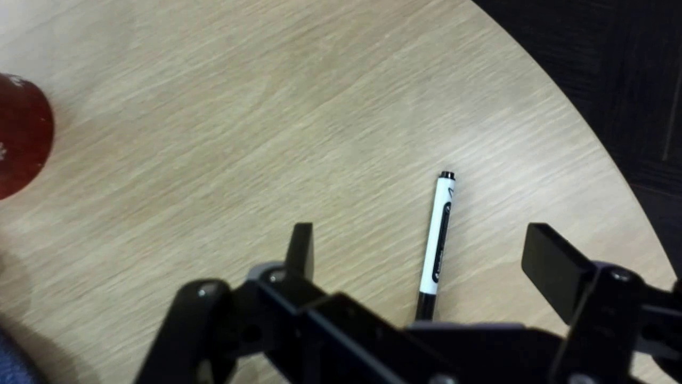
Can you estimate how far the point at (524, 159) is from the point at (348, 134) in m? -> 0.113
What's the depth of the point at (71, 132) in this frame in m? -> 0.263
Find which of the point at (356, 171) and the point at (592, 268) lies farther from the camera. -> point at (356, 171)
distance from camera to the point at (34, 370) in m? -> 0.237
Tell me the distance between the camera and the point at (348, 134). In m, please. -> 0.254
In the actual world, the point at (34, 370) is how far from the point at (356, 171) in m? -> 0.230
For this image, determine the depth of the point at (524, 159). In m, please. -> 0.248
